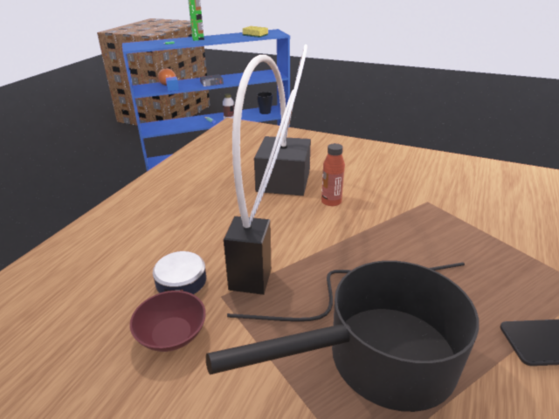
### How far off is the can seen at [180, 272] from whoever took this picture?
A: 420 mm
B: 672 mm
B

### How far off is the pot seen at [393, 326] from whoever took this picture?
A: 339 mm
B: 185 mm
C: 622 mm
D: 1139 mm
C

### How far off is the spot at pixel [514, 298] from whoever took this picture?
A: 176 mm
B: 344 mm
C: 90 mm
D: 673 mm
D

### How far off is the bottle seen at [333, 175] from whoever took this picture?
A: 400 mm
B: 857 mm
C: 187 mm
B

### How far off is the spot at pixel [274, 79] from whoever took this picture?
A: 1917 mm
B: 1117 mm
A

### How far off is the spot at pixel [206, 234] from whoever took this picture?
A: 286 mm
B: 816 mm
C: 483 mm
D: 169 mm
B

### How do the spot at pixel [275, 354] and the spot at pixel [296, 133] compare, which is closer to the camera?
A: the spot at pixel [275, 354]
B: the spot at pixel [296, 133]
A

